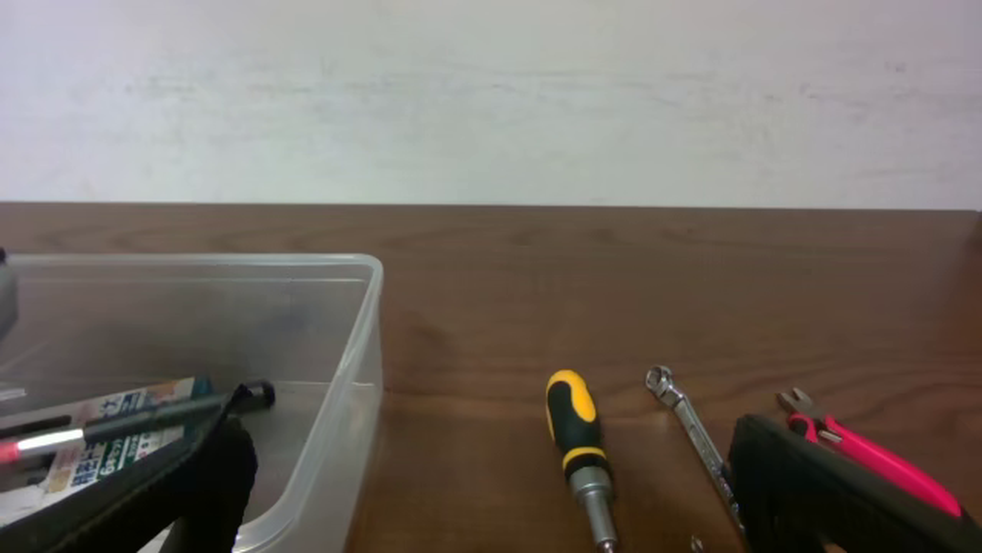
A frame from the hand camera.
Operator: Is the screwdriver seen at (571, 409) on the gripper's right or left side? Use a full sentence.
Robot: In this image, the screwdriver seen at (571, 409) sits on the gripper's right.
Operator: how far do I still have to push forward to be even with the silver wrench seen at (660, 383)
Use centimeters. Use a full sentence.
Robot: Along where the gripper points, the separation between its tips and the silver wrench seen at (660, 383) is 20.6 cm.
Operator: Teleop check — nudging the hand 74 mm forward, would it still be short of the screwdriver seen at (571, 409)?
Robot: Yes
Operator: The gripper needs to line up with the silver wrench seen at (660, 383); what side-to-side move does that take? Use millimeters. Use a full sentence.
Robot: To line the gripper up with the silver wrench seen at (660, 383), it needs to move 117 mm to the right.
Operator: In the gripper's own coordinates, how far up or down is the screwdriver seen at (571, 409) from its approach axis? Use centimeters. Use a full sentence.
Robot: In the gripper frame, the vertical correction needed to align with the screwdriver seen at (571, 409) is 12.0 cm down.
